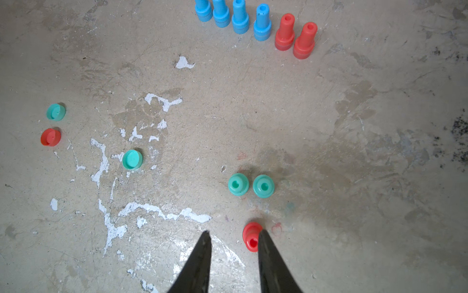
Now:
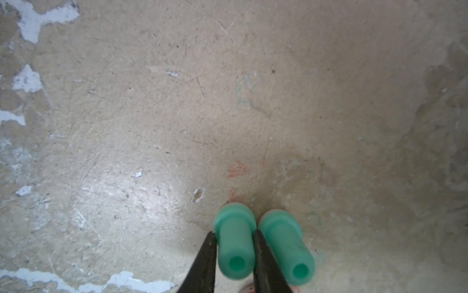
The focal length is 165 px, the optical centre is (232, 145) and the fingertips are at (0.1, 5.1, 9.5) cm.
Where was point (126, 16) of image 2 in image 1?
[198, 99]
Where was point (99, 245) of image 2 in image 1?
[178, 193]
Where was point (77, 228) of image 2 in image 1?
[170, 184]
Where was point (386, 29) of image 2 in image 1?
[308, 89]
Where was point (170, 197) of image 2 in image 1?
[210, 169]
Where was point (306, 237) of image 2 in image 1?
[281, 193]
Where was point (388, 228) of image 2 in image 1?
[333, 189]
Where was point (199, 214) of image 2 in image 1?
[224, 178]
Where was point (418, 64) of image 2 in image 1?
[329, 101]
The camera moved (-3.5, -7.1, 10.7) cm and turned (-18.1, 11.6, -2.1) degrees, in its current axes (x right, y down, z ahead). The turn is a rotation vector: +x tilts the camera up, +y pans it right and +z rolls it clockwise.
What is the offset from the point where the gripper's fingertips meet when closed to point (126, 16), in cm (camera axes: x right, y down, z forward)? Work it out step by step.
In image 1: (198, 99)
Lens distortion: small
Corrected for the turn = (198, 99) rotated by (18.1, -11.6, 2.1) degrees = (155, 26)
Parallax in x = 155 - 126 = 29 px
Pixels from centre = 155 - 232 = -77 px
Depth = (focal length * move right - pixels from centre * move ahead) / parallax = (165 * (-3.5) - (-77) * 10.7) / 29 = (-577.5 - (-823.9)) / 29 = 246.4 / 29 = 8.5 cm
Right of the camera ≈ -5.5 cm
Down from the camera ≈ -6.2 cm
From the fingertips = (right, down, depth) - fingertips = (-5.5, -6.2, 8.5) - (0.1, 5.1, 9.5) = (-5.6, -11.3, -1.0) cm
Would closing now pinch that exact spot? no
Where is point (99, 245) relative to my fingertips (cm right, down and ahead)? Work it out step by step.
In image 1: (178, 193)
Lens distortion: small
Corrected for the turn = (178, 193) rotated by (18.1, -11.6, 2.1) degrees = (140, 139)
Parallax in y = 139 - 245 = -106 px
Pixels from centre = 139 - 145 = -6 px
Depth = (focal length * move down - pixels from centre * move ahead) / parallax = (165 * (-7.1) - (-6) * 10.7) / (-106) = (-1171.5 - (-64.2)) / (-106) = -1107.3 / (-106) = 10.4 cm
Right of the camera ≈ -8.4 cm
Down from the camera ≈ 5.8 cm
From the fingertips = (right, down, depth) - fingertips = (-8.4, 5.8, 10.4) - (0.1, 5.1, 9.5) = (-8.5, 0.7, 0.9) cm
Would closing now pinch that exact spot? no
